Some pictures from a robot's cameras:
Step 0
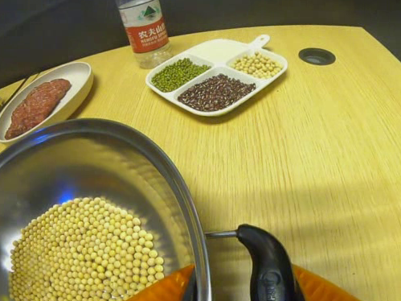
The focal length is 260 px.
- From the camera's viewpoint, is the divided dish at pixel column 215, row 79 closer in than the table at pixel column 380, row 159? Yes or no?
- no
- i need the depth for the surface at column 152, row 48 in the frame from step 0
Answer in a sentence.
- The z-distance from the camera to the surface at column 152, row 48 in the frame from step 0 is 0.369 m.
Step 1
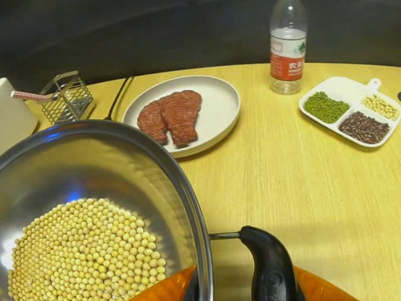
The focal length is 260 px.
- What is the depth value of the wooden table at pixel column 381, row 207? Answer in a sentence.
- The z-distance from the camera to the wooden table at pixel column 381, row 207 is 0.257 m.
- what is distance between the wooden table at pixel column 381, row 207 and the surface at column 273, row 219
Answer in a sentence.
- Going straight from the wooden table at pixel column 381, row 207 to the surface at column 273, row 219 covers 0.141 m.
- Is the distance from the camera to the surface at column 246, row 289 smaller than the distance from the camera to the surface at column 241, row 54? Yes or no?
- yes
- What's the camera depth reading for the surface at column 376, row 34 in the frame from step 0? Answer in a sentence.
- From where the picture was taken, the surface at column 376, row 34 in the frame from step 0 is about 0.387 m away.
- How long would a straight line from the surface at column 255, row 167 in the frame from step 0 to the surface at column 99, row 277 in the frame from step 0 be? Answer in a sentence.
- The surface at column 255, row 167 in the frame from step 0 and the surface at column 99, row 277 in the frame from step 0 sit about 0.171 m from each other.
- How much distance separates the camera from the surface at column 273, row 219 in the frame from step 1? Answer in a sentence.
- The surface at column 273, row 219 in the frame from step 1 appears at a camera distance of 0.293 m.
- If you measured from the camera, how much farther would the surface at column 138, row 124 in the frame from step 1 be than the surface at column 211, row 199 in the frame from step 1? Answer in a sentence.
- Relative to the camera, the surface at column 138, row 124 in the frame from step 1 is deeper than the surface at column 211, row 199 in the frame from step 1 by 0.112 m.
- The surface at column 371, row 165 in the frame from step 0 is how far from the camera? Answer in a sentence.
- From the look of it, the surface at column 371, row 165 in the frame from step 0 is 0.190 m from the camera.
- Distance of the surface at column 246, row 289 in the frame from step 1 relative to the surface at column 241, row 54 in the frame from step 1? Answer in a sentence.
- Between the surface at column 241, row 54 in the frame from step 1 and the surface at column 246, row 289 in the frame from step 1, the distance is 0.519 m.
